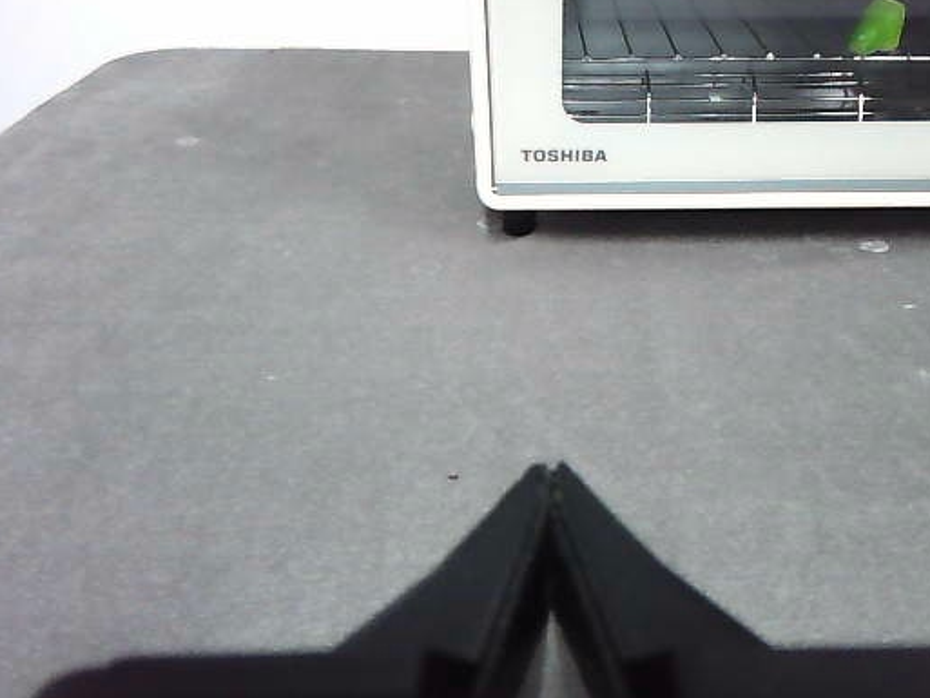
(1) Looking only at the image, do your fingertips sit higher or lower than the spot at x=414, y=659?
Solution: higher
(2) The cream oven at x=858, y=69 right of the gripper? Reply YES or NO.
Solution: YES
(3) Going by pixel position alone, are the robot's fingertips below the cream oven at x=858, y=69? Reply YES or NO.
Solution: YES
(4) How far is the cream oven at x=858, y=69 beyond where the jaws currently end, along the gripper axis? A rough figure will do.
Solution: approximately 28 cm
